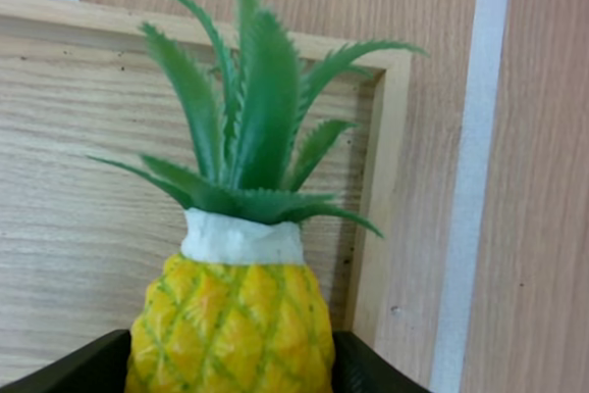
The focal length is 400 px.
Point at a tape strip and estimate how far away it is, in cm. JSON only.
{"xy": [471, 197], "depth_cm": 15.0}
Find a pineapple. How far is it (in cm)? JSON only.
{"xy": [229, 350], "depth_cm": 8.5}
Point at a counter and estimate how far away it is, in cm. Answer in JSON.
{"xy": [545, 248], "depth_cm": 15.1}
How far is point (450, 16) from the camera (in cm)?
14.9
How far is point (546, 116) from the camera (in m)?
0.149
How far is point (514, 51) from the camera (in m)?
0.149
